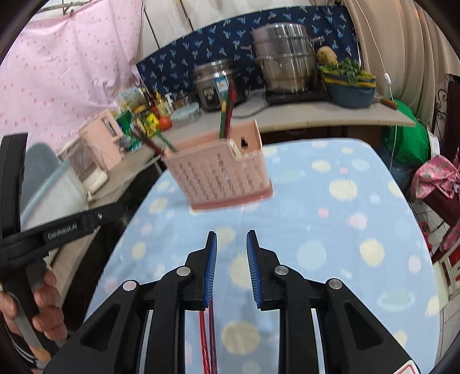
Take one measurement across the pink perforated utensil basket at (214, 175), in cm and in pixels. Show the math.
Real size ≈ 15.3 cm
Edge pixels: (207, 132), (225, 206)
Size in pixels = √((225 - 207)² + (206 - 132)²) = 76 px
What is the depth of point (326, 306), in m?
0.06
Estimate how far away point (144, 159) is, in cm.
56.8
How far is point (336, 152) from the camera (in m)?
0.39
